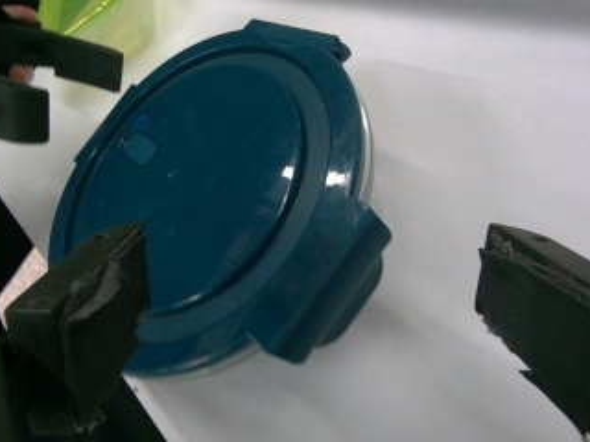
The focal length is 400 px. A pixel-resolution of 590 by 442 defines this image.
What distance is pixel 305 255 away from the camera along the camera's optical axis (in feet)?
0.382

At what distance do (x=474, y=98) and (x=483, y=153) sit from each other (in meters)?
0.030

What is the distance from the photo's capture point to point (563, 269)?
72 mm

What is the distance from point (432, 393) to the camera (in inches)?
5.97

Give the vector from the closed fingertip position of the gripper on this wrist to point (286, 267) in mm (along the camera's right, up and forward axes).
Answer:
(-6, -7, 5)

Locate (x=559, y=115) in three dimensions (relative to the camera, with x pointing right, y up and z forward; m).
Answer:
(0.110, 0.044, 0.171)

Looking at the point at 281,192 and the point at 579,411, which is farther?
the point at 281,192

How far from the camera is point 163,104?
17.7 centimetres

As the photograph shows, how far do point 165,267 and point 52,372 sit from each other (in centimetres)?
8.0

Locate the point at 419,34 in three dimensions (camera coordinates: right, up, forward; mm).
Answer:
(67, 102, 220)

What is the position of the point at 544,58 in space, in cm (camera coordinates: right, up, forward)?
(11.2, 7.3, 18.4)

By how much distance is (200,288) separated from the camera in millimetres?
129

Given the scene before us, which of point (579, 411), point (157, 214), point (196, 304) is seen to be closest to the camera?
point (579, 411)

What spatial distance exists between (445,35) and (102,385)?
0.221 metres

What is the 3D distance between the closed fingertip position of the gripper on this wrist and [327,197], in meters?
0.016

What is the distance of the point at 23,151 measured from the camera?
14.37 inches

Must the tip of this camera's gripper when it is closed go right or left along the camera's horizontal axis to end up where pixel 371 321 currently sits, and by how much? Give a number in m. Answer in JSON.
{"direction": "right", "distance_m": 0.028}

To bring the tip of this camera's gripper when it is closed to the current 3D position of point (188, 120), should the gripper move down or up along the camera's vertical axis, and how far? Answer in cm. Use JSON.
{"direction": "up", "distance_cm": 4.8}

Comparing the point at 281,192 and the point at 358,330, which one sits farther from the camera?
the point at 358,330

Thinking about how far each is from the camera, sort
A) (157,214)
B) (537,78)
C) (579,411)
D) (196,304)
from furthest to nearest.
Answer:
(537,78)
(157,214)
(196,304)
(579,411)

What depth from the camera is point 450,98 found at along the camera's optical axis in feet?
0.645

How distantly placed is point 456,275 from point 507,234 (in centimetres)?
8.3

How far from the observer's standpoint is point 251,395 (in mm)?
182

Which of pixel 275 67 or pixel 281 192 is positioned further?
pixel 275 67

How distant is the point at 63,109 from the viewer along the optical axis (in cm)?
36.2

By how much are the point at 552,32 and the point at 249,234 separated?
17.0 cm

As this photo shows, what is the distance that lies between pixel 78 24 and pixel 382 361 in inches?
13.12
